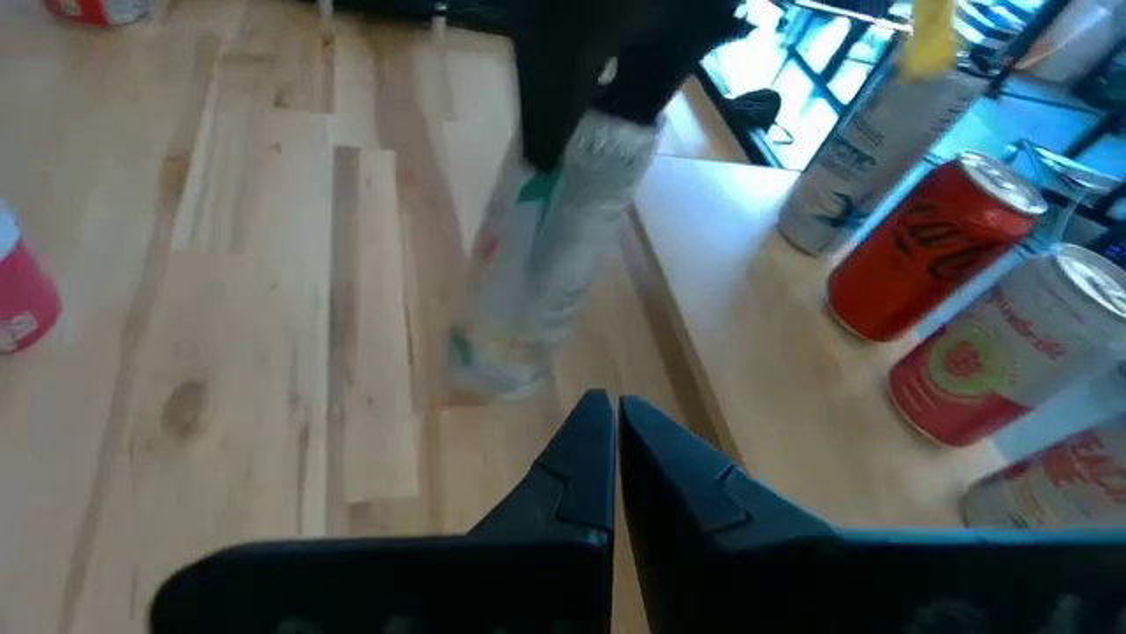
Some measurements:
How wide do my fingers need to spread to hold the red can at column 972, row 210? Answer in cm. Approximately 6.0 cm.
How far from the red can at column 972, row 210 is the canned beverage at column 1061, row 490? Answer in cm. Approximately 15.0 cm.
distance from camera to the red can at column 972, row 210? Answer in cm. Approximately 31.4 cm.
